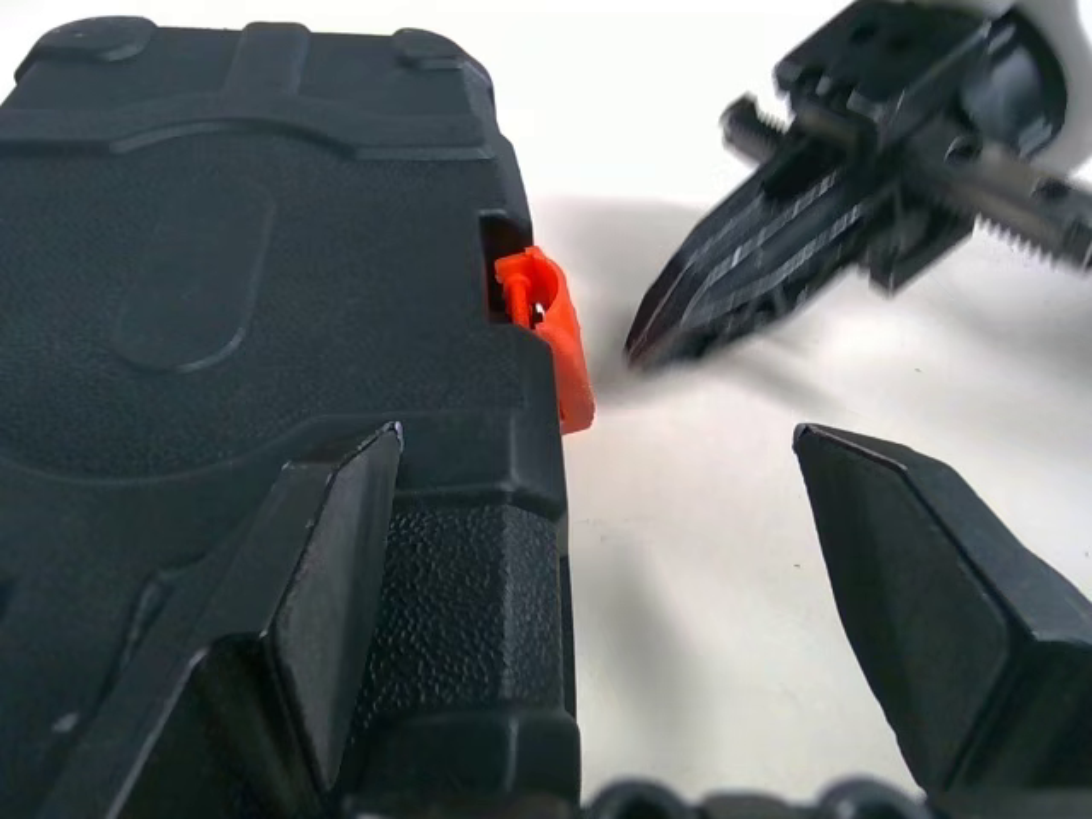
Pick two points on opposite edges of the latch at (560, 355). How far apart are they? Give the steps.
Actual size ≈ 4.4 cm
Edge pixels: (520, 252), (588, 427)
Size in the image = √((588 − 520)² + (427 − 252)²) = 188 px
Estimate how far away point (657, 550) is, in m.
0.16
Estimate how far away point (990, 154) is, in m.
0.13
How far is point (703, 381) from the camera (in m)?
0.20
